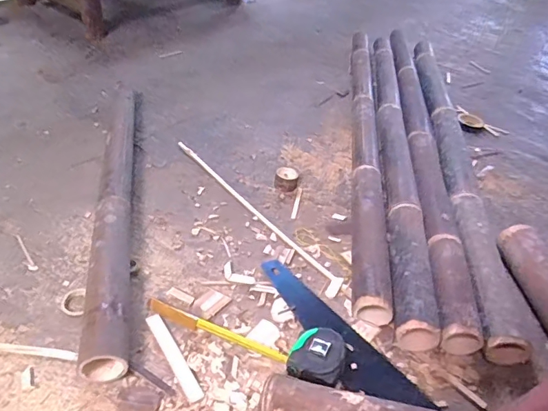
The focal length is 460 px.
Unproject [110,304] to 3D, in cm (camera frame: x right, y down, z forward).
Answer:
(-23.7, 14.4, 66.3)

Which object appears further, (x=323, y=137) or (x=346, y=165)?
(x=323, y=137)

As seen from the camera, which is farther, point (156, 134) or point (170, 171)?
point (156, 134)

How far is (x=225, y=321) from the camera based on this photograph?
74.6cm

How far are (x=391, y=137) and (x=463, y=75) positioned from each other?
790 millimetres

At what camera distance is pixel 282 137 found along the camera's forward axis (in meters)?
1.244

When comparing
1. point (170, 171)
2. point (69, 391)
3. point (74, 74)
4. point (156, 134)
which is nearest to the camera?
point (69, 391)

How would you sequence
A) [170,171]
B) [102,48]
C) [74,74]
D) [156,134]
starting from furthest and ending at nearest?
[102,48], [74,74], [156,134], [170,171]

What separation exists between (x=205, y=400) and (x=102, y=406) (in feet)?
0.446

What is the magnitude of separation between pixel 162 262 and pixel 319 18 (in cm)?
147.6

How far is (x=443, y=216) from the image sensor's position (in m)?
0.929

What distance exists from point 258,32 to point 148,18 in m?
0.429

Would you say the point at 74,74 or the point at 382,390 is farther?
the point at 74,74

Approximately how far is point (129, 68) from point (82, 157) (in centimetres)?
51.1

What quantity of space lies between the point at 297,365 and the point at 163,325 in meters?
0.223

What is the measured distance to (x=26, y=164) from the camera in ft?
3.360

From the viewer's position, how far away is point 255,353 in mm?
695

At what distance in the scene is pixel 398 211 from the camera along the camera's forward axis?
0.931m

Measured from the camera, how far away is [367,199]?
0.926 metres

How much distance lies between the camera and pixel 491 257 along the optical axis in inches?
33.53

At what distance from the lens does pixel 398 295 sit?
0.764 metres

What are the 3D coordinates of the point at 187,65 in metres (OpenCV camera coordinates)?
(-0.287, -0.461, 1.509)

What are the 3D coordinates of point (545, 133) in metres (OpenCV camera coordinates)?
(0.866, -0.230, 1.456)
